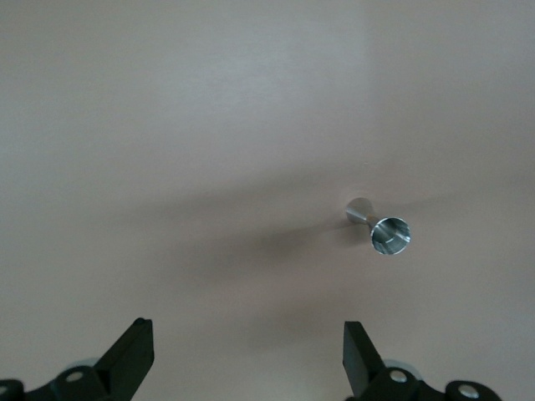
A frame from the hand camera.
Q: tcp to the jigger at pixel (381, 228) along the approach axis, how far
Report lengths in centimeters. Just the number.
A: 23
Q: Test item: indicate whether the jigger at pixel (381, 228) is located left or right of the gripper.
A: right
